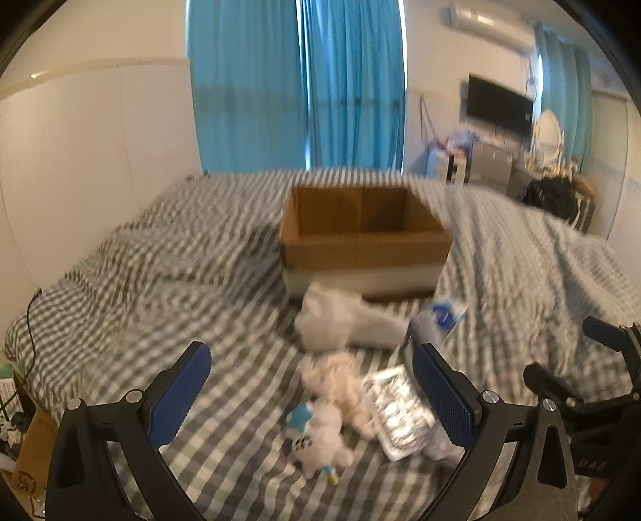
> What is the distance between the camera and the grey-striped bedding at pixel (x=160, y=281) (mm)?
334 mm
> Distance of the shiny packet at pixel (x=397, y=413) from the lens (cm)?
19.3 cm
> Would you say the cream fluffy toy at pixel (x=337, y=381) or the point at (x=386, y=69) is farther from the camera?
the point at (x=386, y=69)
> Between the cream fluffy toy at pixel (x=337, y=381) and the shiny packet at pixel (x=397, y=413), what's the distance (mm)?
69 mm
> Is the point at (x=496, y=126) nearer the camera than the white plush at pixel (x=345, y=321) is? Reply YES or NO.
NO
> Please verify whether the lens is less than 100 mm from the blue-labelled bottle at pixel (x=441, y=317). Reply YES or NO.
NO
